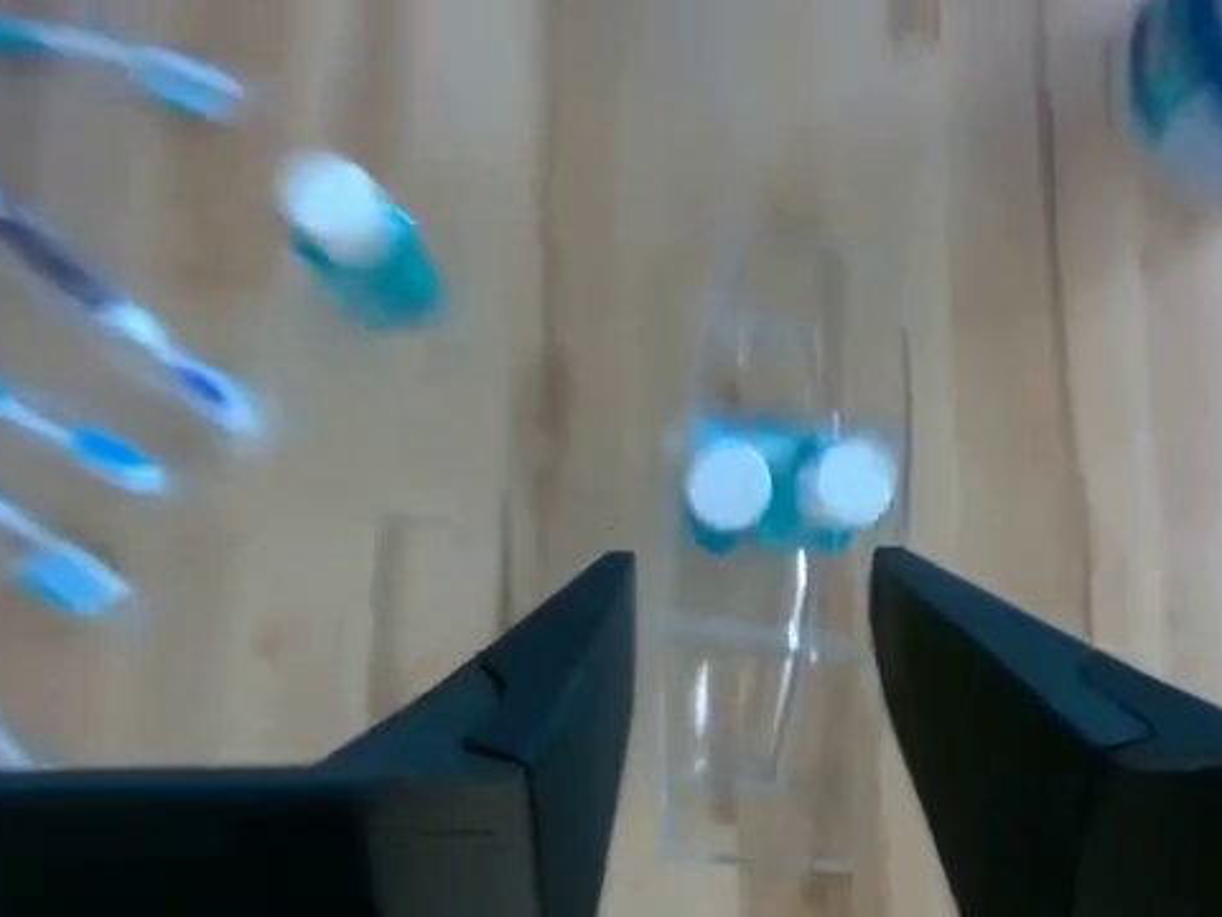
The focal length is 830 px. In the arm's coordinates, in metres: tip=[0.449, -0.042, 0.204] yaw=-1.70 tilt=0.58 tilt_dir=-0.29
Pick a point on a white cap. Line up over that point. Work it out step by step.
White cap: pixel (726, 480)
Spot straight below the gripper: (663, 612)
Offset right in the picture ≈ 0.010 m
Offset up in the picture ≈ 0.033 m
Picture right, in the arm's axes = (cos(yaw), sin(yaw)) = (cos(-1.70), sin(-1.70)) = (-0.129, -0.992)
Picture up, in the arm's axes = (-sin(yaw), cos(yaw)) = (0.992, -0.129)
Move = offset right × picture right + offset up × picture up = 0.010 × (-0.129, -0.992) + 0.033 × (0.992, -0.129) = (0.031, -0.014) m
Target = tip + move = (0.449, -0.042) + (0.031, -0.014) = (0.480, -0.056) m
Distance to move = √(0.031² + (-0.014)²) = 0.034 m
Already lined up (within 0.02 m)? 0.034 ≥ 0.02, so no
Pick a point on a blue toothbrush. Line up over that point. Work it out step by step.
Blue toothbrush: pixel (64, 574)
Spot straight below the gripper: (663, 612)
Offset right in the picture ≈ -0.197 m
Offset up in the picture ≈ 0.011 m
Picture right, in the arm's axes = (cos(yaw), sin(yaw)) = (cos(-1.70), sin(-1.70)) = (-0.129, -0.992)
Picture up, in the arm's axes = (-sin(yaw), cos(yaw)) = (0.992, -0.129)
Move = offset right × picture right + offset up × picture up = -0.197 × (-0.129, -0.992) + 0.011 × (0.992, -0.129) = (0.036, 0.194) m
Target = tip + move = (0.449, -0.042) + (0.036, 0.194) = (0.485, 0.152) m
Distance to move = √(0.036² + 0.194²) = 0.197 m
Already lined up (within 0.02 m)? 0.197 ≥ 0.02, so no
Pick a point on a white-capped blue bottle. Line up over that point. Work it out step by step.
White-capped blue bottle: pixel (357, 240)
Spot straight below the gripper: (663, 612)
Offset right in the picture ≈ -0.090 m
Offset up in the picture ≈ 0.096 m
Picture right, in the arm's axes = (cos(yaw), sin(yaw)) = (cos(-1.70), sin(-1.70)) = (-0.129, -0.992)
Picture up, in the arm's axes = (-sin(yaw), cos(yaw)) = (0.992, -0.129)
Move = offset right × picture right + offset up × picture up = -0.090 × (-0.129, -0.992) + 0.096 × (0.992, -0.129) = (0.107, 0.077) m
Target = tip + move = (0.449, -0.042) + (0.107, 0.077) = (0.556, 0.035) m
Distance to move = √(0.107² + 0.077²) = 0.132 m
Already lined up (within 0.02 m)? 0.132 ≥ 0.02, so no
